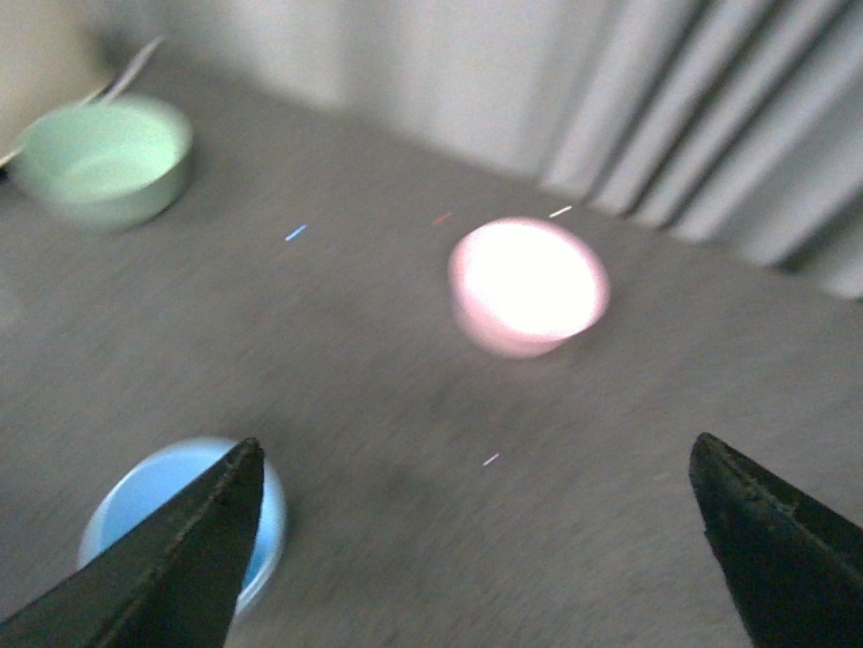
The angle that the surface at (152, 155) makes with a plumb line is 37 degrees.
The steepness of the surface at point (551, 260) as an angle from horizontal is 62 degrees.
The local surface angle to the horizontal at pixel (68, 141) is 59 degrees.
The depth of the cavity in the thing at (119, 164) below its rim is 3.9 centimetres.
